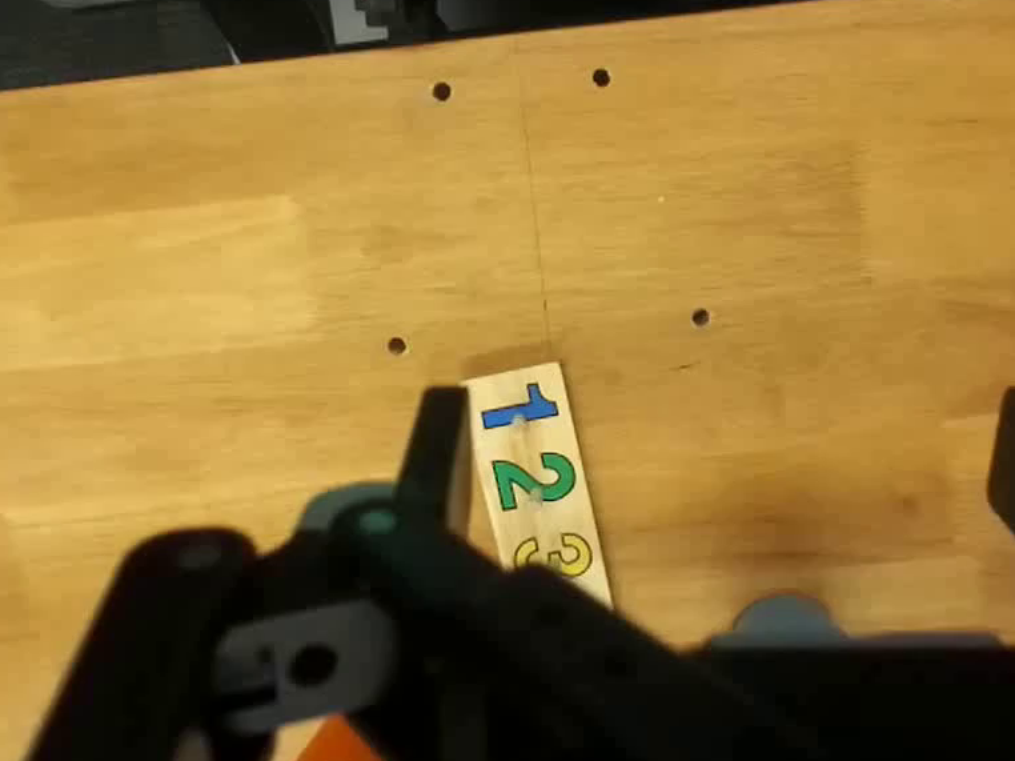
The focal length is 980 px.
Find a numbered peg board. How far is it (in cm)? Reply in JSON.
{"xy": [529, 468], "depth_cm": 51.3}
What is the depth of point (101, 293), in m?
0.515
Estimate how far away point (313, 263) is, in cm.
50.8
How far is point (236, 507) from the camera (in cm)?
52.9
